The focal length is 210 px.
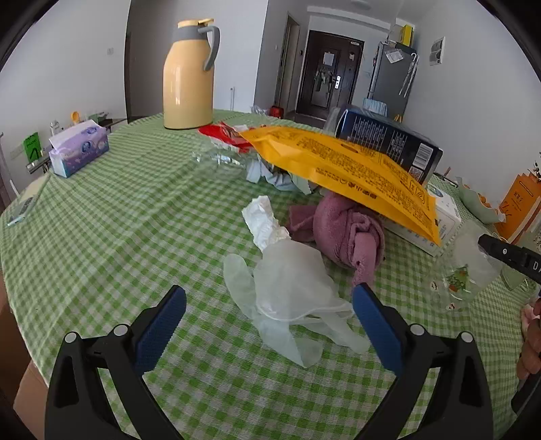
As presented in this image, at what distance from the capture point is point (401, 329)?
6.4cm

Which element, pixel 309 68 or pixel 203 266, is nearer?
pixel 203 266

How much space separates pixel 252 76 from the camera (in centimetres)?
218.3

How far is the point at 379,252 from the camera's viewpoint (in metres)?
0.167

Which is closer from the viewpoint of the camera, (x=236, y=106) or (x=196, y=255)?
(x=196, y=255)

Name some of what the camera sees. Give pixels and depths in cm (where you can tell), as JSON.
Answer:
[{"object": "clear glove", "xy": [291, 287]}, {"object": "yellow jug", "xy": [187, 74], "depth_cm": 37.0}, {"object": "walls", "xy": [67, 51]}, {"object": "green checked tablecloth", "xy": [111, 244], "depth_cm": 17.6}]

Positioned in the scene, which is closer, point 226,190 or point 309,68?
point 226,190

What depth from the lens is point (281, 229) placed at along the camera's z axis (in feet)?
0.614

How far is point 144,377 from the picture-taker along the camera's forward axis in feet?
0.318

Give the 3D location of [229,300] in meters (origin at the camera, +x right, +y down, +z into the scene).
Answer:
(-0.031, 0.057, 0.156)

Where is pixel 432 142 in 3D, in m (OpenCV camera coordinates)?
(0.196, -0.102, 0.174)

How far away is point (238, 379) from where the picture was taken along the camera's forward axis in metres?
0.112

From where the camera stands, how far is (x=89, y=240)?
6.80 inches

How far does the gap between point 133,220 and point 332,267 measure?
0.223 metres

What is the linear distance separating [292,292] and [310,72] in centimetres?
495.9

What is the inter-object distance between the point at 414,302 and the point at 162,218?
0.948 feet

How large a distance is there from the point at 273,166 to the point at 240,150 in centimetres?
4.2

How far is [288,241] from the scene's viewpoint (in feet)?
0.539
